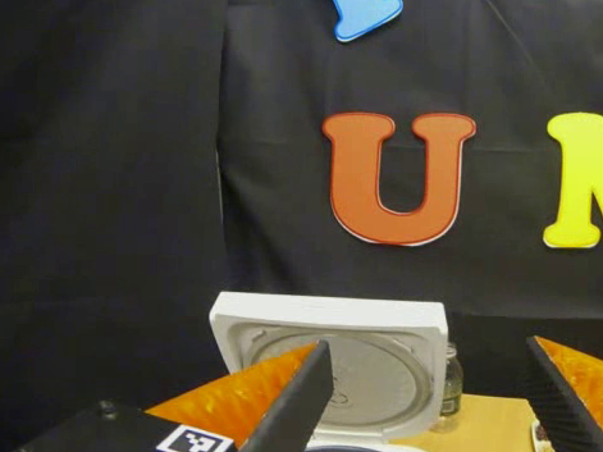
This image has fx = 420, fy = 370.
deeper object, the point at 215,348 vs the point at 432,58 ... point at 215,348
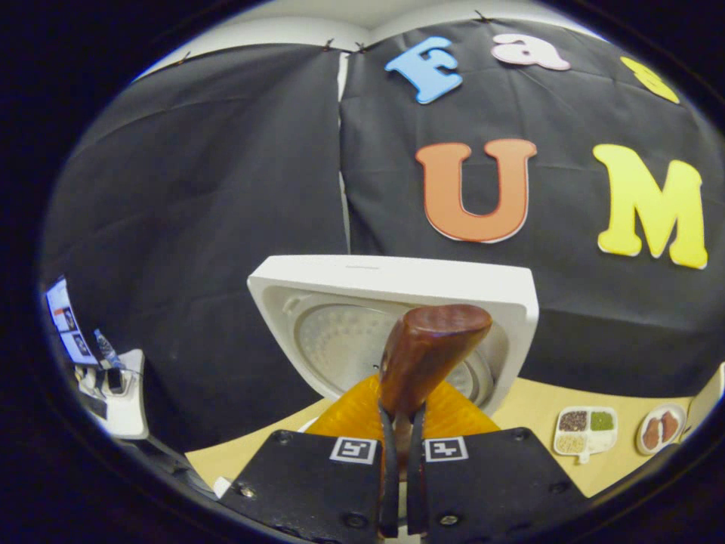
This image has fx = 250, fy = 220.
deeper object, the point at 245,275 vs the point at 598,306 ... point at 245,275
